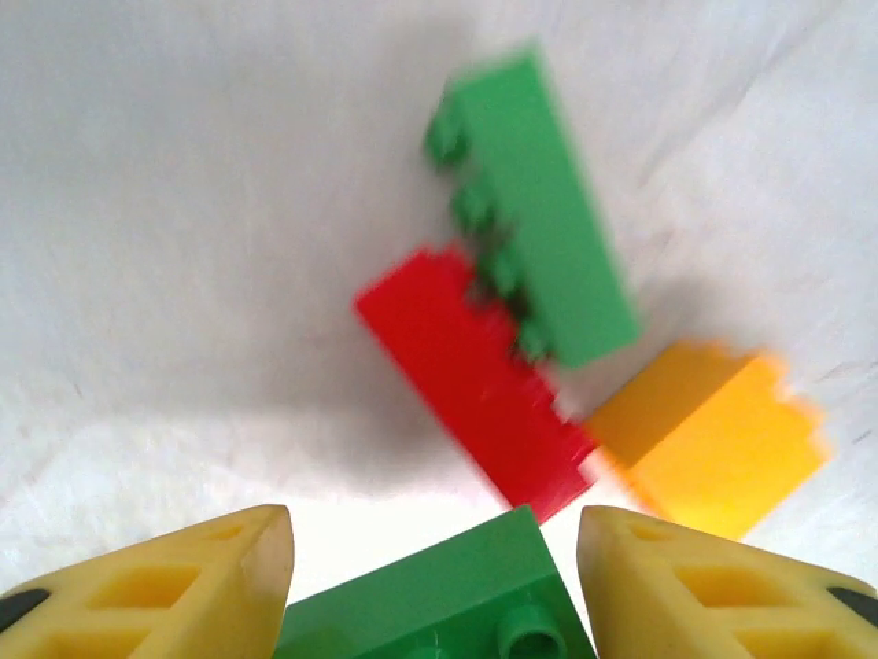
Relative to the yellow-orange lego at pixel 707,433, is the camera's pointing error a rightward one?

no

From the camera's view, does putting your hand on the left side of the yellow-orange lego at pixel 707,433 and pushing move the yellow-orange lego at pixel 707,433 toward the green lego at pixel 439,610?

no

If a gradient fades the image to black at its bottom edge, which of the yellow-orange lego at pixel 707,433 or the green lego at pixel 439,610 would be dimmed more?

the green lego

